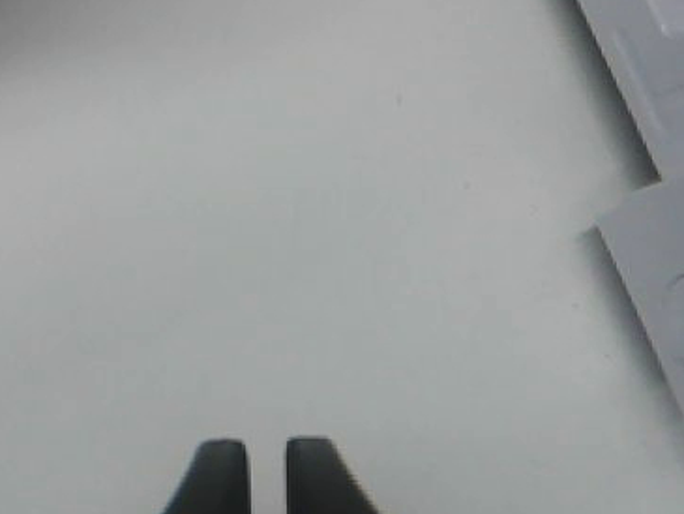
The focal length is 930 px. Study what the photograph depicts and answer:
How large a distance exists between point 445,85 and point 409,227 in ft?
0.184

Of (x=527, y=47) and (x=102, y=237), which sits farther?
(x=527, y=47)

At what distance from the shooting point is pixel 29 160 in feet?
0.902

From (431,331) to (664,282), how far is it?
0.251 ft

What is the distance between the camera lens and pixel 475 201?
0.337 meters

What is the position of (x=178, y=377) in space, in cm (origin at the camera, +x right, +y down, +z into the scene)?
(-4.9, 3.7, 28.0)

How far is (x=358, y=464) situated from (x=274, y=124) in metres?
0.114

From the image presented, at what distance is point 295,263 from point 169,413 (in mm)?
63

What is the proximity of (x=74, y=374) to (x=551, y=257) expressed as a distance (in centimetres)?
17.7

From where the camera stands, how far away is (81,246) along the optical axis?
0.904 feet

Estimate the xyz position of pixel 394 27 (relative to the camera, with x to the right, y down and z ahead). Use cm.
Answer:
(1.8, -8.2, 33.9)

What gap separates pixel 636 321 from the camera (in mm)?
360

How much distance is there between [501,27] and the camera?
35.6cm

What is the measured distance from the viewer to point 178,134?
0.972 ft

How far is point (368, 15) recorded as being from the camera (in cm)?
33.6

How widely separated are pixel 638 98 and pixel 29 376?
212 mm

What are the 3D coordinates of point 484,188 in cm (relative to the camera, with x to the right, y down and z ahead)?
(5.0, -2.4, 34.0)

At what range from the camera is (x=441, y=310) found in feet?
1.064

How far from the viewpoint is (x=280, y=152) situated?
1.015ft

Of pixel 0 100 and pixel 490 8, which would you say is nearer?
pixel 0 100

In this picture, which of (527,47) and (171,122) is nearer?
(171,122)
